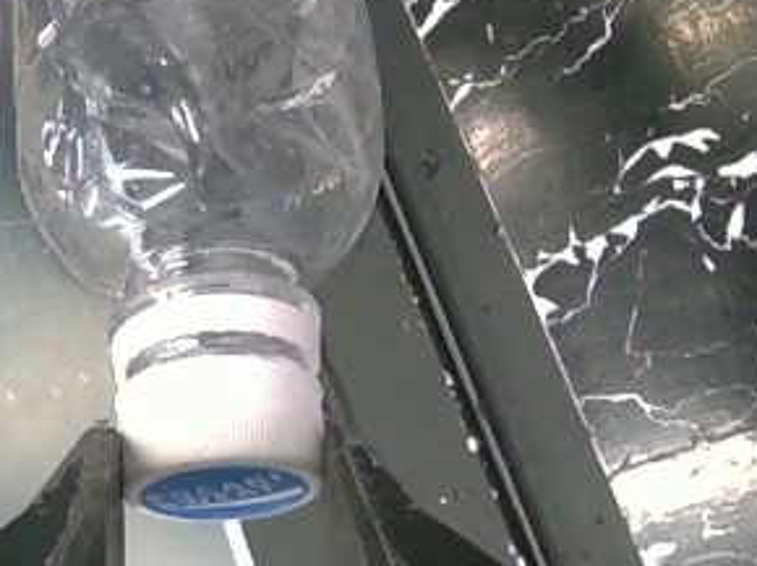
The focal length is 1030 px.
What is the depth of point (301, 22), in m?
0.162
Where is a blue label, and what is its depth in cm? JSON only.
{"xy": [225, 491], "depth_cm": 14.4}
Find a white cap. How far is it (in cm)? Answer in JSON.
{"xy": [220, 426], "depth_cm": 13.7}
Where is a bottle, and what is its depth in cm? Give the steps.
Pixel: (197, 84)
Opposite edges: (16, 100), (376, 90)
Size in the image = √((376 − 16)² + (100 − 90)²) = 360 px
True size ≈ 5.9 cm
Depth = focal length × true size / size in the image = 1030 × 5.9 / 360 = 16.9 cm
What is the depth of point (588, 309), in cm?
39.0
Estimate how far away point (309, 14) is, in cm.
16.3
